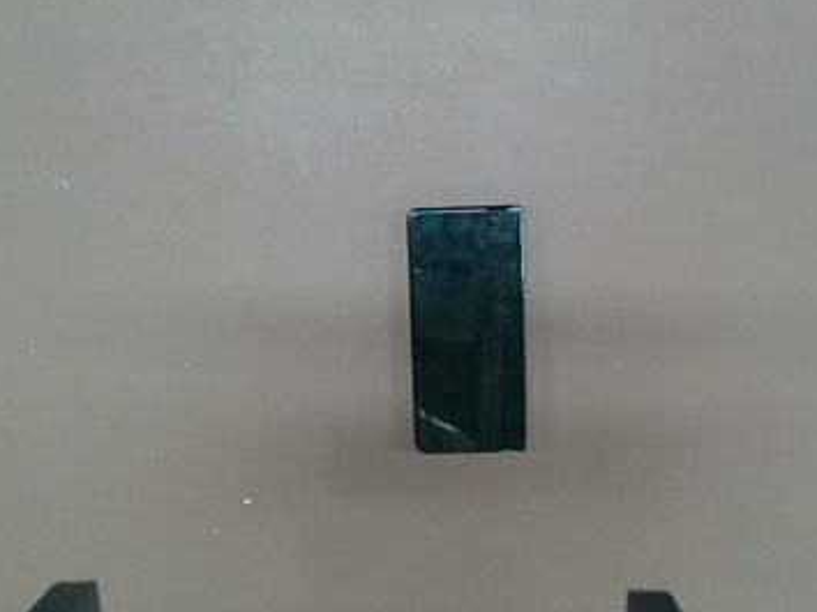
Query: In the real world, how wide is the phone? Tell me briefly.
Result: Around 7.1 cm across.
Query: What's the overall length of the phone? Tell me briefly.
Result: Around 15.4 cm, longest side.
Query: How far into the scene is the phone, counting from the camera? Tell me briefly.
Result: I'd say 56.1 cm.
